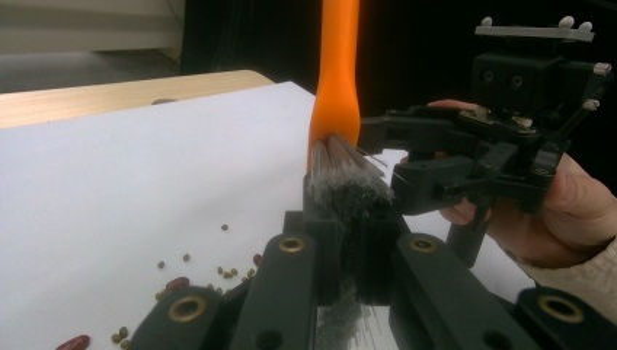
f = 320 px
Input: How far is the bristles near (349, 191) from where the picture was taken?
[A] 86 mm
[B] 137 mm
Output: [A] 86 mm
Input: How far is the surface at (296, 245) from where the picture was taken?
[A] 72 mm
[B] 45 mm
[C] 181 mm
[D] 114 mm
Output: [A] 72 mm
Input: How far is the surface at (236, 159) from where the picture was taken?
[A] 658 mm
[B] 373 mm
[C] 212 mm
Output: [B] 373 mm
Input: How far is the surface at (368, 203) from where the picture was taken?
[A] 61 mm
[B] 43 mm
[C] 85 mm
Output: [C] 85 mm
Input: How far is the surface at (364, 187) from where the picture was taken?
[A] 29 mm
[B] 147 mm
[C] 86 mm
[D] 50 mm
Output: [C] 86 mm
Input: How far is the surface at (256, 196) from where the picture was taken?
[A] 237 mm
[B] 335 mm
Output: [B] 335 mm
